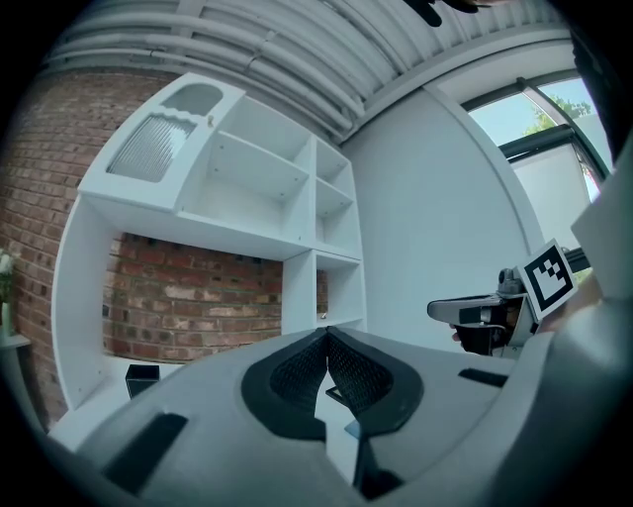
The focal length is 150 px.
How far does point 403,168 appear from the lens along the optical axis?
0.894 meters

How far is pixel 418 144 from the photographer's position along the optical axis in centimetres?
80.3

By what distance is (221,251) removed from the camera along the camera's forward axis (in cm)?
51.2

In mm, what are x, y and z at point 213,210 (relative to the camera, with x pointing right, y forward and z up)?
(-425, 510, 170)

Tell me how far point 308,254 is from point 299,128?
2.118ft

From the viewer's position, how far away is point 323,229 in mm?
894

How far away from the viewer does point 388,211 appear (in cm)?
95.0

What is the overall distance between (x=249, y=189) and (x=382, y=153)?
107.2cm

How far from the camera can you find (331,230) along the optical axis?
844mm

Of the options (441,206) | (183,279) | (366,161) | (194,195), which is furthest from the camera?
(366,161)

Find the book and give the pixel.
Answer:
(352, 429)

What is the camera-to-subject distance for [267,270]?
2.225 feet

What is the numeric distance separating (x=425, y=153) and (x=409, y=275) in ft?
2.674

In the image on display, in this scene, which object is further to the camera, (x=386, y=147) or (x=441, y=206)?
(x=386, y=147)

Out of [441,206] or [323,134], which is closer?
[441,206]

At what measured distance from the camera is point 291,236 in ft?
1.969

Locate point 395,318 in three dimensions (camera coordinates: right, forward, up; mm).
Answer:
(444, 790, -387)

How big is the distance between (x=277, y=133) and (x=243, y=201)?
40.3cm
